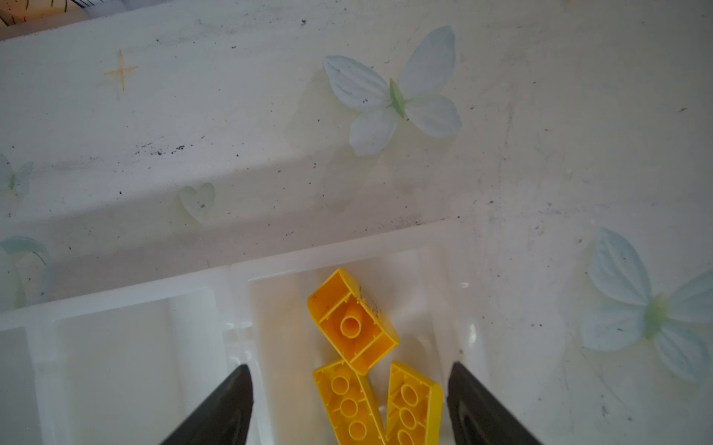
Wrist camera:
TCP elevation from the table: 4.3 inches.
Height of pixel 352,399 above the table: 1.1 inches.
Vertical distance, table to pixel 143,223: 0.0 inches.
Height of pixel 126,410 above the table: 2.0 inches.
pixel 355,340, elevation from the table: 1.6 inches.
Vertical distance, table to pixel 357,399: 1.1 inches.
